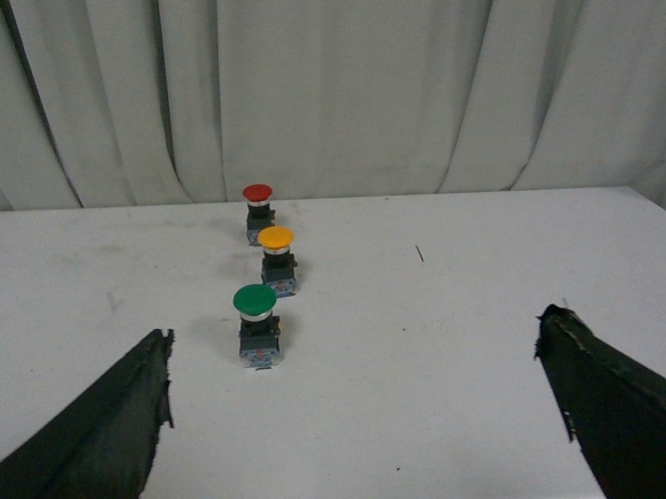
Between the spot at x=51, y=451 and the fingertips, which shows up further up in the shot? The fingertips.
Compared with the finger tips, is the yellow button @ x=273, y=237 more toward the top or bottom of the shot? Top.
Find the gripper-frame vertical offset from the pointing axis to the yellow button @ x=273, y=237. 0.182 m down.
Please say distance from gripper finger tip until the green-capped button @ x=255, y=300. 0.307 m.
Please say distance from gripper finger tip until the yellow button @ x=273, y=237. 0.389 m.
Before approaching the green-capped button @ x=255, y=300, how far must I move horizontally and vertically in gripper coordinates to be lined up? 0.047 m left; 0.186 m down.
